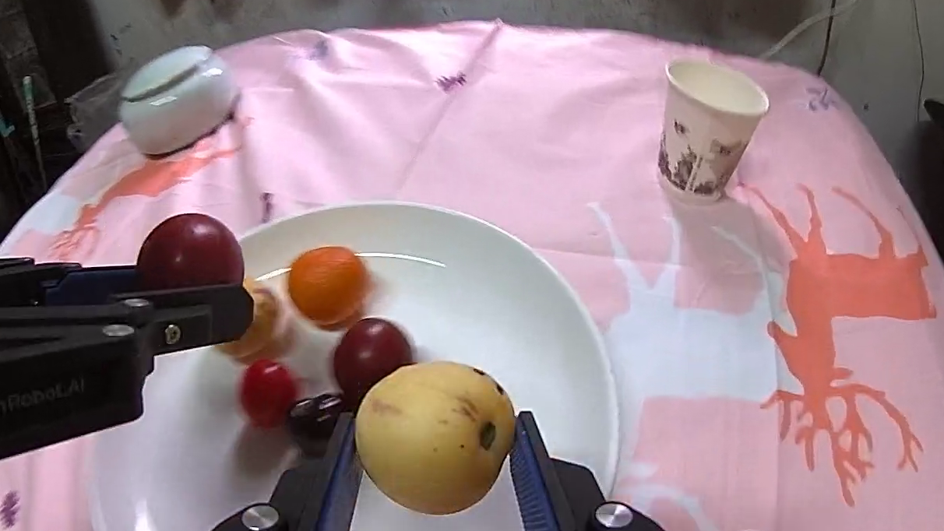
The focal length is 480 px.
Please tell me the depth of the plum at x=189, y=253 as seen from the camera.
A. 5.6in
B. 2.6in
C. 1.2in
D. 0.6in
A
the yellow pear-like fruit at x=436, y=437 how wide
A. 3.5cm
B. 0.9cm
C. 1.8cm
A
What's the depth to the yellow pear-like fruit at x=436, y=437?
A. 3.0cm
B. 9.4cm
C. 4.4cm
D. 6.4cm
B
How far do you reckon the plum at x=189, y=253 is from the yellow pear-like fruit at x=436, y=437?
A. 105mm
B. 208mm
A
